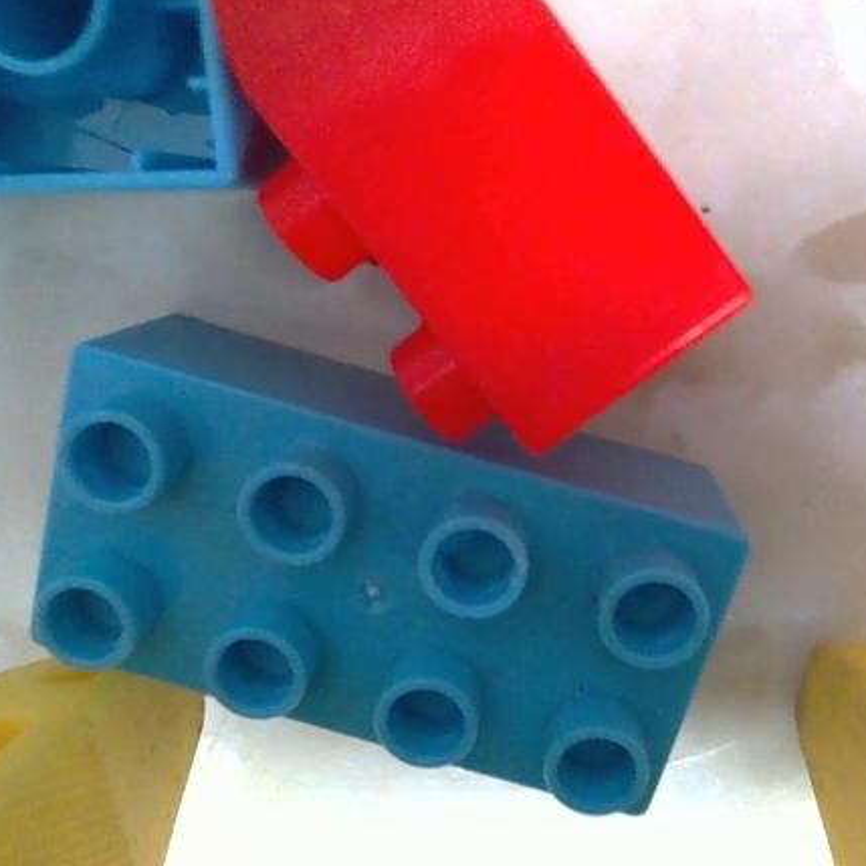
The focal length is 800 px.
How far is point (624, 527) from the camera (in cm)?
6.9
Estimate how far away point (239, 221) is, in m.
0.086
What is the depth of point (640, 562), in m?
0.067
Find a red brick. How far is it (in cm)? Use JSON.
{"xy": [491, 200], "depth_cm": 5.3}
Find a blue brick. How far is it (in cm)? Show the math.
Pixel: (390, 586)
Endpoints: (54, 469), (707, 660)
Span in pixels = √((707 − 54)² + (660 − 469)²) = 680 px
Physical span ≈ 5.9 cm
Distance = focal length × physical span ÷ span in pixels = 800 × 5.9 ÷ 680 = 6.9 cm
